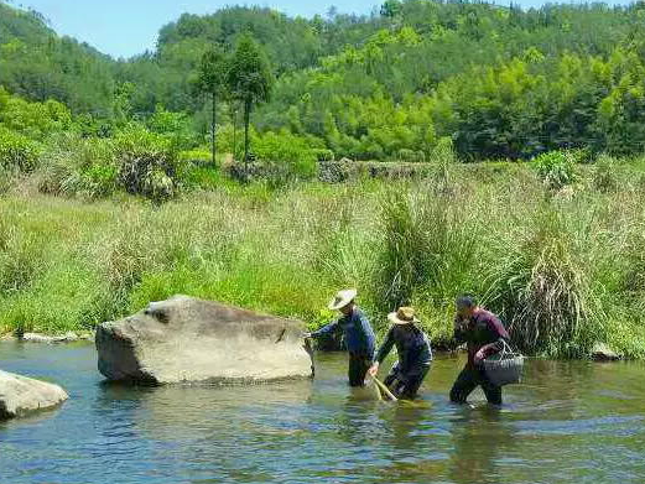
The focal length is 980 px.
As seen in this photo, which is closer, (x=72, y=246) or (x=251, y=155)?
(x=72, y=246)

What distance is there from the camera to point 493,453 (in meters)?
10.5

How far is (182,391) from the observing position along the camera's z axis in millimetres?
13852

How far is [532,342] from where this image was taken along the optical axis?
17.4 metres

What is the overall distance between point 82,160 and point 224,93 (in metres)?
21.6

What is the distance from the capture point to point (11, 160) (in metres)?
41.1

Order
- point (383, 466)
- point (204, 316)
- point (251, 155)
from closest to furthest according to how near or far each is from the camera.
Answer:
point (383, 466) → point (204, 316) → point (251, 155)

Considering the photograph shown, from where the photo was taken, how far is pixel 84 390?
45.0 ft

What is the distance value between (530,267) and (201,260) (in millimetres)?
6870

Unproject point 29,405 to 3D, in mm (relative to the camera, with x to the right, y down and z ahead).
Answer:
(-3593, 2004, 12084)

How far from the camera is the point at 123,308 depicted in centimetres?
1959

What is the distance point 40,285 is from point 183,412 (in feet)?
31.9

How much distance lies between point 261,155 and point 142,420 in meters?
64.7

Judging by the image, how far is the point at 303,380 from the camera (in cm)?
1487

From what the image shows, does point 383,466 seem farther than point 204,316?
No

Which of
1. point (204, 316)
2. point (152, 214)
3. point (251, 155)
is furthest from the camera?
point (251, 155)

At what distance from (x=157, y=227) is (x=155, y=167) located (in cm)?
1888

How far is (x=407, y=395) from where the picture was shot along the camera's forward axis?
43.8 feet

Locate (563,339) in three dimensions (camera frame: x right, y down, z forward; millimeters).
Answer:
(4321, 1750, 17335)

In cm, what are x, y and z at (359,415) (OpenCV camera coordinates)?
(47, 221, 1240)

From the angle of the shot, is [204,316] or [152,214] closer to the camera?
[204,316]

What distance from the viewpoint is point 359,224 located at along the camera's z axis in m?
20.8

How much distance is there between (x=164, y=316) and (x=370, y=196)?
8246 millimetres
